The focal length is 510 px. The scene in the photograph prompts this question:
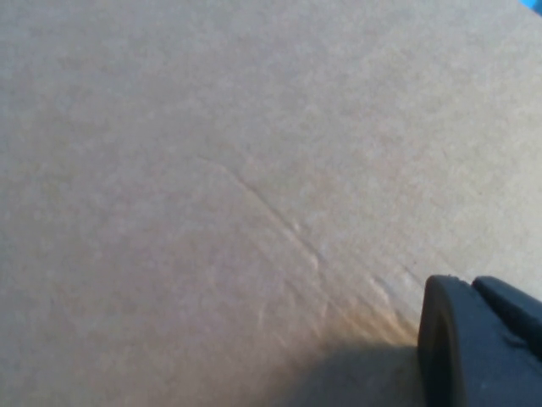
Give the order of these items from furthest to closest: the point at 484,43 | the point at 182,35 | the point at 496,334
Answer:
the point at 484,43
the point at 182,35
the point at 496,334

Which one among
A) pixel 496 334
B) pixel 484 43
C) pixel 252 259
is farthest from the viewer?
pixel 484 43

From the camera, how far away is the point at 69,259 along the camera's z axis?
0.10 meters

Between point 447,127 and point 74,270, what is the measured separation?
0.11m

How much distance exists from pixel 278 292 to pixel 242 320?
10 millimetres

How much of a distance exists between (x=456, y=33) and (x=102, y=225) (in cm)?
13.4

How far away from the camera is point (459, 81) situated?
0.526ft

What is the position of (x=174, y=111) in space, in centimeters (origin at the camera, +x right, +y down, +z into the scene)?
(-2.4, -2.4, 12.8)

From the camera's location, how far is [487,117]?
15.4cm

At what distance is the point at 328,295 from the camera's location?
4.30 inches

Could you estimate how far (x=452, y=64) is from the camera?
0.540 ft

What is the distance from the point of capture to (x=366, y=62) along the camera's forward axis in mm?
155

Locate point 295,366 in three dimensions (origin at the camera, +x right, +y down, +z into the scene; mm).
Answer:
(4, 30, 99)

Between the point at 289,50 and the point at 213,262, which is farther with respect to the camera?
the point at 289,50

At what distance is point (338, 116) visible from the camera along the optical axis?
140 mm

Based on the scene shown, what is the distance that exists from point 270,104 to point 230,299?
0.06m

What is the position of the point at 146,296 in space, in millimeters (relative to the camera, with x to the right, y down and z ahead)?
(-24, 17, 100)

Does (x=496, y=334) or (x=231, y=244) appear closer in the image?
(x=496, y=334)

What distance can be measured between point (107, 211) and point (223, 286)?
2.9cm

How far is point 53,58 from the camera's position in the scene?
0.13 m

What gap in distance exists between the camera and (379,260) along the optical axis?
117 mm

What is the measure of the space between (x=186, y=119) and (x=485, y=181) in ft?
0.26

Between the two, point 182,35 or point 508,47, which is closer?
point 182,35
